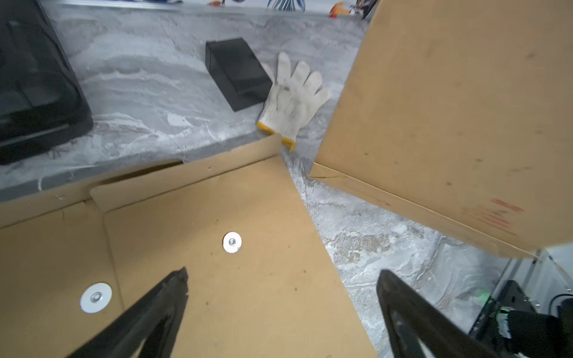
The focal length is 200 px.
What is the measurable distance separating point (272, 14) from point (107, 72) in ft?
1.285

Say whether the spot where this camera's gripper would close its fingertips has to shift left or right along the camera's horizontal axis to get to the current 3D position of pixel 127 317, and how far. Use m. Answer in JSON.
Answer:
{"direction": "left", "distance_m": 0.052}

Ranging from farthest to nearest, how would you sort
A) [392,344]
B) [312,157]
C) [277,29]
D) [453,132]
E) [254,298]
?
[277,29] → [312,157] → [254,298] → [453,132] → [392,344]

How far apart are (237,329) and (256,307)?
29 mm

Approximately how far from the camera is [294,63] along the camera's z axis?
1.512 ft

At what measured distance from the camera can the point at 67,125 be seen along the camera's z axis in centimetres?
20.6

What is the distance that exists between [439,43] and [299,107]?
0.292 meters

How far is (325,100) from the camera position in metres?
0.443

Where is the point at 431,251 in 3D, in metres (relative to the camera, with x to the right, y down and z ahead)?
(0.293, 0.150, 0.392)

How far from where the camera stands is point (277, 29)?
0.490 meters

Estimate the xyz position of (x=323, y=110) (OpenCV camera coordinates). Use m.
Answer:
(0.090, -0.119, 0.431)

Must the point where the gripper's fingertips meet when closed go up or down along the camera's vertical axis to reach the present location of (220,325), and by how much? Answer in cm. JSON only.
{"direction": "down", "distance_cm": 11.9}

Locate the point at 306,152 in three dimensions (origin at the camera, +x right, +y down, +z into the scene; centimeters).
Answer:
(4.4, -2.9, 37.2)

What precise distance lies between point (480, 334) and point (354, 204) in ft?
0.965

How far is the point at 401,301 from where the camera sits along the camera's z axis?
0.078 m

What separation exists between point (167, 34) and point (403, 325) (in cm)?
48.0

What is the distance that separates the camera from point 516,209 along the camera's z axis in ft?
0.585

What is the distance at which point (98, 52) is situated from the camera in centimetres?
30.4

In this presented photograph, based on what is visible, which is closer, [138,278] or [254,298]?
[138,278]

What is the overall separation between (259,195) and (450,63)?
25.1 centimetres

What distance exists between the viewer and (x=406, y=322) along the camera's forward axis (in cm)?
7.8

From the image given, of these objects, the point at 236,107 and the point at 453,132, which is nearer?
the point at 453,132

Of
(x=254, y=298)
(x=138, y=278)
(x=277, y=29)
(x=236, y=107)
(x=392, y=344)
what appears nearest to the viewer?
(x=392, y=344)

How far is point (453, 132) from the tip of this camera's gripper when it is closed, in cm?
16.4

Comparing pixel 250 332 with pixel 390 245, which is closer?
pixel 250 332

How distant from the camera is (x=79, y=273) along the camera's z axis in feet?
0.669

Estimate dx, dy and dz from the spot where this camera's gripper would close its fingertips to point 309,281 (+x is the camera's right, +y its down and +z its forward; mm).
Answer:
(39, 100, 191)
